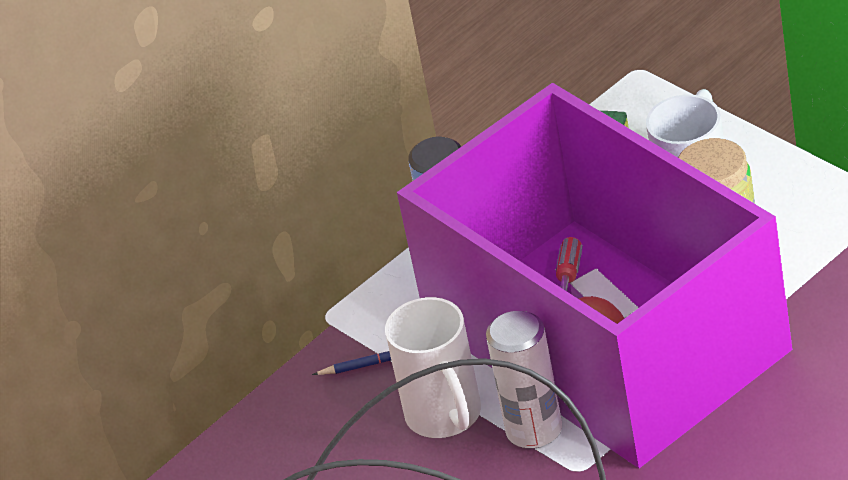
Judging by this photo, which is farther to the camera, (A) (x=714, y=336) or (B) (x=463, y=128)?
(B) (x=463, y=128)

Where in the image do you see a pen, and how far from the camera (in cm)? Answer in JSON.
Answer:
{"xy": [356, 363], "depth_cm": 342.9}

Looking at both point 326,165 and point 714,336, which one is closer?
point 714,336

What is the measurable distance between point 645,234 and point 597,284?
66mm

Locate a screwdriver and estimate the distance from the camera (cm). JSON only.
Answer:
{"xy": [568, 261], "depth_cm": 344.4}

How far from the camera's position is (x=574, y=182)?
3.491 meters

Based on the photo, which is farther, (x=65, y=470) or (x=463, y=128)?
(x=463, y=128)

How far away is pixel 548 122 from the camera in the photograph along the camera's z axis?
11.292ft

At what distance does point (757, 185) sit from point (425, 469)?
0.680 meters

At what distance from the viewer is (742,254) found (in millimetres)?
3240

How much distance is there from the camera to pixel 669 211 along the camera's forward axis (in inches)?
132.90

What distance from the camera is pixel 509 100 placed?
492.3 cm

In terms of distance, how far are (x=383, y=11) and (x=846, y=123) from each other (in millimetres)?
519

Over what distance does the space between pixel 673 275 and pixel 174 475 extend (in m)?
0.514

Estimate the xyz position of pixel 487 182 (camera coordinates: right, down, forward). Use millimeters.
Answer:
(60, -55, 3420)

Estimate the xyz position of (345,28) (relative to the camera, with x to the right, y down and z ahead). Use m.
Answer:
(-0.085, -0.229, 3.886)

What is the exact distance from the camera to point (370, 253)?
407.4 centimetres

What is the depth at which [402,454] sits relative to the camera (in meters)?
3.342

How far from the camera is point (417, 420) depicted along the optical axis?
334.3 centimetres
